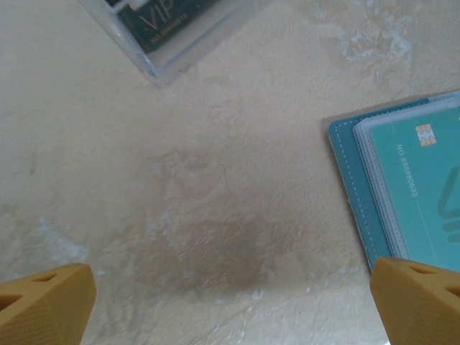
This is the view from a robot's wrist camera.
Suppose you drive the end effector forward by 0.1 metres. Would you still come up short of the card holder at (x=345, y=172)? (Y/N)

N

What's the range from the camera to the dark VIP card at (x=166, y=21)? No need to be exact.

About 0.15 metres

need to line the fingers up with the card holder at (x=345, y=172), which way, left or right?

Right

wrist camera: gripper needs up or down to point at the dark VIP card at (x=166, y=21)?

Up

